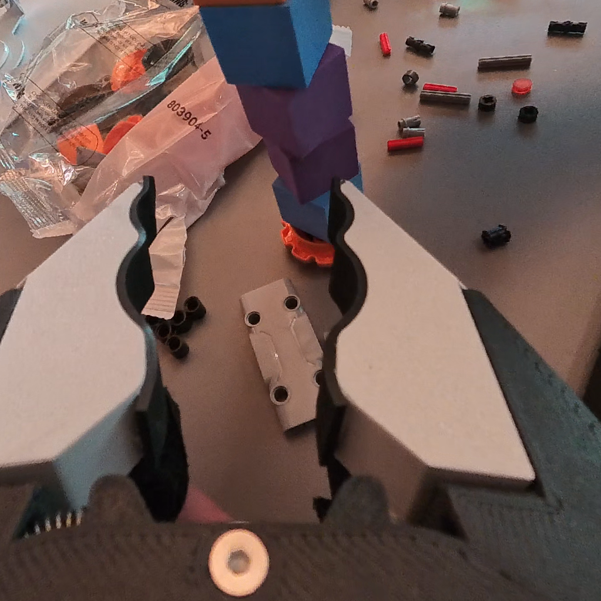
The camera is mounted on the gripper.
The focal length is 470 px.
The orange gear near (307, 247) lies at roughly 7.8 inches from the camera.
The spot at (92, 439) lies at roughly 2.6 inches from the camera.
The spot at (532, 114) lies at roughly 8.6 inches from the camera.
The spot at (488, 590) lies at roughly 2.1 inches from the camera.
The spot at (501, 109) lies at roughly 8.9 inches from the camera.
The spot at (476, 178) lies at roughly 8.3 inches from the camera.
